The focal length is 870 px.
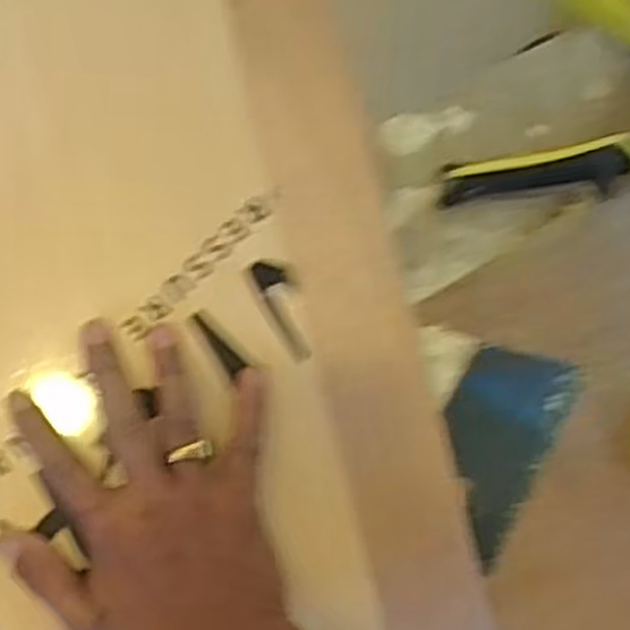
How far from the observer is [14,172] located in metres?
0.44

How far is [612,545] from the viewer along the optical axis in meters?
0.52

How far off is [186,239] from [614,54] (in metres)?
0.27

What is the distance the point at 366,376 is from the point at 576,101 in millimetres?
215

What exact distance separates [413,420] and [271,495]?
0.08 metres

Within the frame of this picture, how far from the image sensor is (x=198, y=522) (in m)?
0.41

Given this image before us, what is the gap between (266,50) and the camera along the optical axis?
472 millimetres

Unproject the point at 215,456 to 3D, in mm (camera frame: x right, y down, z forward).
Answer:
(-50, 71, 433)

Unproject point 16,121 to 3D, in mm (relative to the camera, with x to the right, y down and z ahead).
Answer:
(-151, -97, 440)

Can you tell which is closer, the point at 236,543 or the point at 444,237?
the point at 236,543

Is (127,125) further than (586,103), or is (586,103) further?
(586,103)

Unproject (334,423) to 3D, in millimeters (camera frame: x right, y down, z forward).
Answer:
(10, 58, 465)

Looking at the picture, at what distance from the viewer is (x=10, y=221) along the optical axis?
43.4 cm

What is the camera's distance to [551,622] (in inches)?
19.81

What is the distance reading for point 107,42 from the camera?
45.5cm

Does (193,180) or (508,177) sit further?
(508,177)

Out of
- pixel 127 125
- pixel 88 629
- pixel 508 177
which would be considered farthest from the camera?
pixel 508 177

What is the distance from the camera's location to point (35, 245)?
1.434 feet

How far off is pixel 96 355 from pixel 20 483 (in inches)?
3.03

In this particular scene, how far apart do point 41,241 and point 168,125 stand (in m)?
0.09

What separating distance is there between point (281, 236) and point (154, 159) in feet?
0.25

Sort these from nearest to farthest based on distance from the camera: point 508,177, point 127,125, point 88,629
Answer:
point 88,629 → point 127,125 → point 508,177

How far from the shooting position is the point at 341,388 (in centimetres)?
46.7
